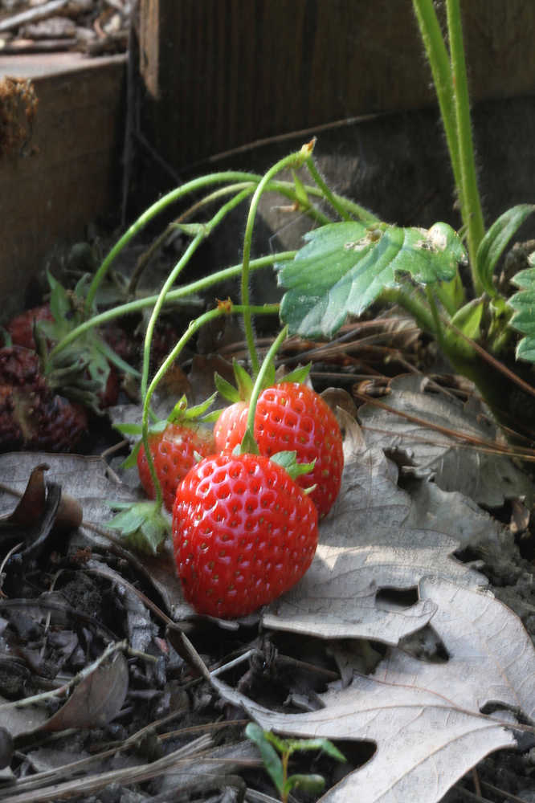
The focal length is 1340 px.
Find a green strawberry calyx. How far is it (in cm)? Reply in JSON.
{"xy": [172, 418], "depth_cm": 28.0}
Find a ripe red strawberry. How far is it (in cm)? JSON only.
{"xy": [240, 534], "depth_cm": 25.7}
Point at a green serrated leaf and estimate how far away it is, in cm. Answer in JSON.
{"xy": [359, 271], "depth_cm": 27.1}
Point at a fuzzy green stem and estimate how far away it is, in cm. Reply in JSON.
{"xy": [170, 295], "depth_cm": 29.9}
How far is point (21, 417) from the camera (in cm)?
31.3
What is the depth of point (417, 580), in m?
0.266
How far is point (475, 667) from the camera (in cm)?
25.0
